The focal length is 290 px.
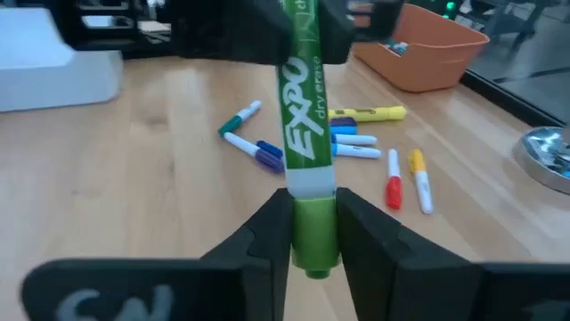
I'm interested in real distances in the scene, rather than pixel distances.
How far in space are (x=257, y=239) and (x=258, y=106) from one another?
33.9cm

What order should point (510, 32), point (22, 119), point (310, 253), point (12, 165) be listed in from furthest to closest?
1. point (510, 32)
2. point (22, 119)
3. point (12, 165)
4. point (310, 253)

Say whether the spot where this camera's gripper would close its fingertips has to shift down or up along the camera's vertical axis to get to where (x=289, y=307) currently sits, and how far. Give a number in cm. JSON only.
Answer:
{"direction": "down", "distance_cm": 8.7}

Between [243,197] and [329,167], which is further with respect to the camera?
[243,197]

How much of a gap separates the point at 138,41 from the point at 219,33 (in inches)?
1.99

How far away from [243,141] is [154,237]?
0.14m

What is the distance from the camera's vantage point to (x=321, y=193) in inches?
3.83

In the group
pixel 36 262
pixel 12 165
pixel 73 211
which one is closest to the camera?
pixel 36 262

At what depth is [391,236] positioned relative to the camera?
0.231 feet

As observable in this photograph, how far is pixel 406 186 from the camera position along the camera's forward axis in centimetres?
30.3

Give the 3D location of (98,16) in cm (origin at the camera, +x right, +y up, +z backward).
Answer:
(-9.1, 7.1, -14.2)

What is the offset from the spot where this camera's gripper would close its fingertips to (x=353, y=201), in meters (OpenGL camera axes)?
(0.012, 0.005, 0.014)

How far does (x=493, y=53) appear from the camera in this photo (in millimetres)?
2825

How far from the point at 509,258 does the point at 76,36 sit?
0.34 m

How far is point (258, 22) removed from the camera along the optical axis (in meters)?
0.10

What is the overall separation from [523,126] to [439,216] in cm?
25.1

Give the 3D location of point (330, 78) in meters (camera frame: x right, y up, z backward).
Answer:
(0.080, 0.136, -0.484)

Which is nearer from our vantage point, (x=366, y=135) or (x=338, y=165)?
(x=338, y=165)

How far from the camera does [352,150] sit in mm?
329

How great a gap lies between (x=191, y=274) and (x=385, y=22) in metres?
0.20

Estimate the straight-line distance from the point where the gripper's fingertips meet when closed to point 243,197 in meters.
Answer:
0.18

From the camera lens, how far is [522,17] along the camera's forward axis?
2.90 m

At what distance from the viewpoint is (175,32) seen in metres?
0.13

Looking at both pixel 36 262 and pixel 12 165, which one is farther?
pixel 12 165

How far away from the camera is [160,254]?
230mm

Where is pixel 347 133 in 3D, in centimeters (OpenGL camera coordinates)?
(7.9, 3.2, -35.2)

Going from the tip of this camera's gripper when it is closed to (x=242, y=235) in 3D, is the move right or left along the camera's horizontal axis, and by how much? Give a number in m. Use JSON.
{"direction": "left", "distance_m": 0.020}
